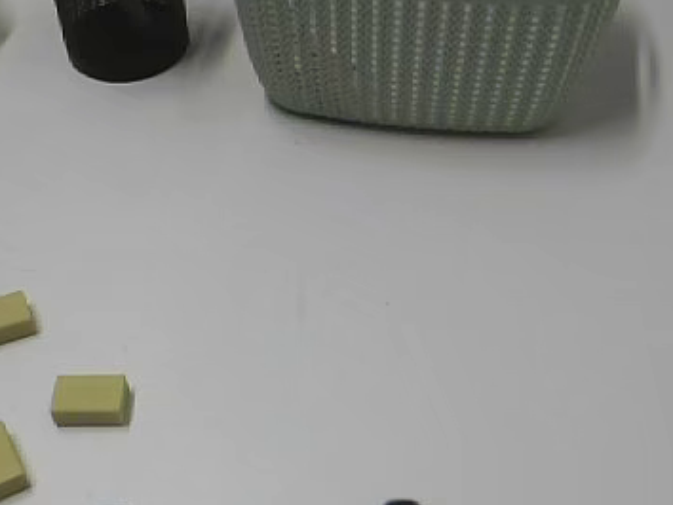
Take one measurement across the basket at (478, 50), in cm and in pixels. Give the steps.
Physical size: about 17.2 cm
Edge pixels: (249, 49), (592, 49)
Size in pixels = 592 - 249 = 343 px
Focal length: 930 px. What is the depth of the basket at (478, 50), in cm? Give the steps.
Depth = focal length * physical size / size in pixels = 930 * 17.2 / 343 = 46.6 cm
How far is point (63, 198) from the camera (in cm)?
49.5
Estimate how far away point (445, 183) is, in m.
0.483
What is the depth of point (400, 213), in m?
0.471
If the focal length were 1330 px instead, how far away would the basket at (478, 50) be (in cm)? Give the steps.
Depth = focal length * physical size / size in pixels = 1330 * 17.2 / 343 = 66.7 cm
